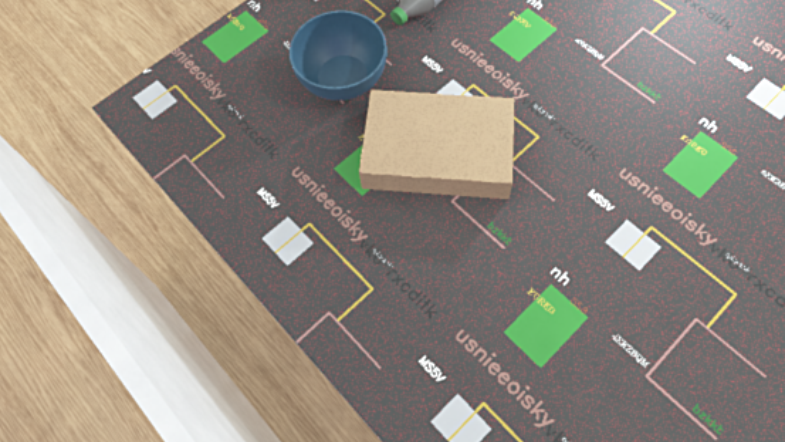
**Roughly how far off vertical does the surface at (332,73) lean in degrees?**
90 degrees.

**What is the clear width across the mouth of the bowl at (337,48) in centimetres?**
16 cm.

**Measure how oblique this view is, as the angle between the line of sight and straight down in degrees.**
24 degrees.

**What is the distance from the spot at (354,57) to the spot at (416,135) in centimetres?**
23 cm.

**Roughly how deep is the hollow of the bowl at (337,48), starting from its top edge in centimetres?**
8 cm.

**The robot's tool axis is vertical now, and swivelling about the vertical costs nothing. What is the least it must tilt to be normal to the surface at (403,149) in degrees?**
0 degrees.

